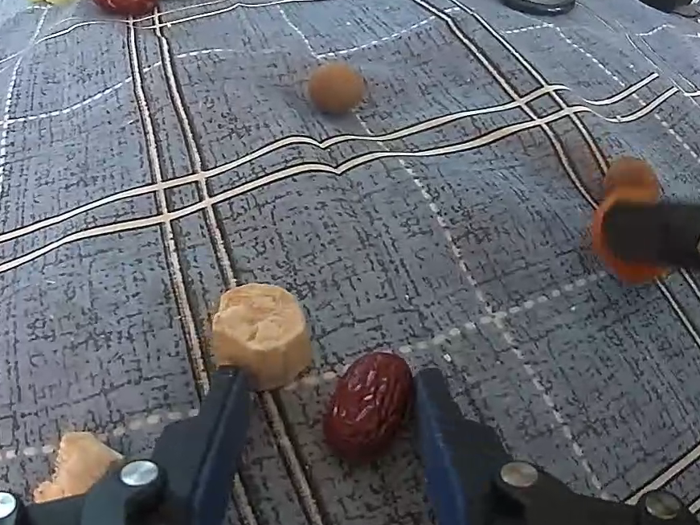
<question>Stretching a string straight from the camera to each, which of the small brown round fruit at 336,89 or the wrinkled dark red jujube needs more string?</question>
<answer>the small brown round fruit</answer>
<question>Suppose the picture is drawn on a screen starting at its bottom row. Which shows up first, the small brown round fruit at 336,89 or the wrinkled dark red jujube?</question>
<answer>the wrinkled dark red jujube</answer>
